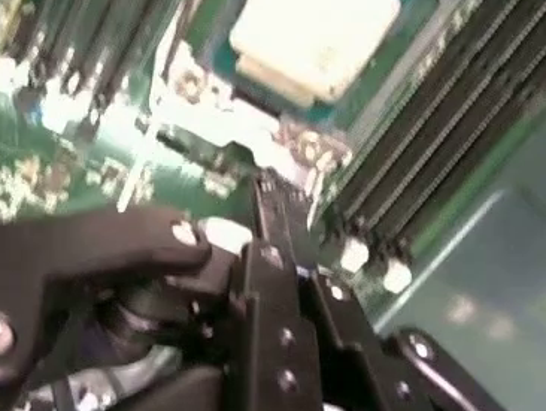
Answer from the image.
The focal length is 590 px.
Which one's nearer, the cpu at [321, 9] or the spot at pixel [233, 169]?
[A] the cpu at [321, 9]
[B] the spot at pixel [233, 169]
A

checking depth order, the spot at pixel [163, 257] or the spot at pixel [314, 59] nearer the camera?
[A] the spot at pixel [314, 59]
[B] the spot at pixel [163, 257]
B

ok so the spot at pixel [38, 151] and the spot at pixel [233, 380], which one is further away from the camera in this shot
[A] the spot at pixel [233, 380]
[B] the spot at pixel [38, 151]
B

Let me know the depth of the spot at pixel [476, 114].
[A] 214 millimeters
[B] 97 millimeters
A

